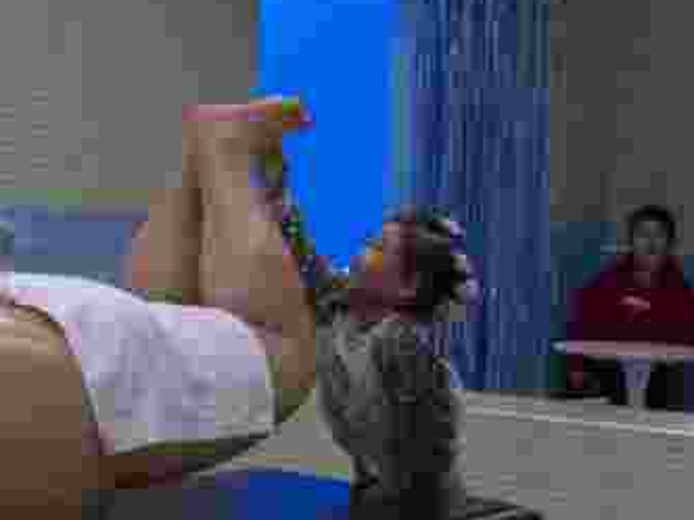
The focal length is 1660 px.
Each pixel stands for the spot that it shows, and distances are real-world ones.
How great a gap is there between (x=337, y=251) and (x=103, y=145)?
1702mm

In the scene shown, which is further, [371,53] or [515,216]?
[371,53]

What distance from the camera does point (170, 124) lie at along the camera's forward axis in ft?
18.8

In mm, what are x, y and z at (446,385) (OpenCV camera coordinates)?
(147, 186, 2486)

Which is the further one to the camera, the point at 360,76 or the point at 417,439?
the point at 360,76

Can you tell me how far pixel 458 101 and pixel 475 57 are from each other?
5.4 inches

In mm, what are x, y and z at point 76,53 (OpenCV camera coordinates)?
(-881, -673, 5374)

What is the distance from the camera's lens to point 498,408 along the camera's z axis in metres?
3.77

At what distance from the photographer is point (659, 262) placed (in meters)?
7.23

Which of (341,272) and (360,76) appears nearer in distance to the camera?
(341,272)

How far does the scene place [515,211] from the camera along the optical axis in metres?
4.89

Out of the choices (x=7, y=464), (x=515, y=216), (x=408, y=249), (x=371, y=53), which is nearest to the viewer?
(x=7, y=464)

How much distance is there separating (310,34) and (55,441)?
5.34 m

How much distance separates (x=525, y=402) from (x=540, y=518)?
1429mm

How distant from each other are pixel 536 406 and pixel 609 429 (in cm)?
30

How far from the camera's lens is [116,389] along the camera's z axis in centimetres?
192

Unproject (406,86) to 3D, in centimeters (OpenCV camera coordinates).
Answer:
(18, -52, 501)

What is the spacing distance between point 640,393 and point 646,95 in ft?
8.12

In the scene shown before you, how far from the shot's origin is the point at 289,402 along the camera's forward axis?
2197mm

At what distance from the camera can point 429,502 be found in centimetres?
242

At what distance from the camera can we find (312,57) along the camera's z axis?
7.09m

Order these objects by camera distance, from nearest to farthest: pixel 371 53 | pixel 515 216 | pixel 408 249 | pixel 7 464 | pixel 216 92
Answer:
pixel 7 464 → pixel 408 249 → pixel 515 216 → pixel 216 92 → pixel 371 53

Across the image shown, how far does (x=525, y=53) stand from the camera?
191 inches
